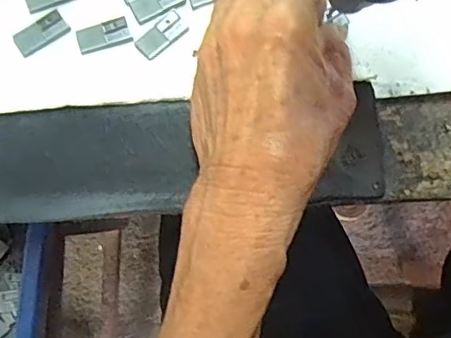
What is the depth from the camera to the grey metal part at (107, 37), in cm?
26.5
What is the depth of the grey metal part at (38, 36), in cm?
26.4
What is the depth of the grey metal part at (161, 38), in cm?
26.6
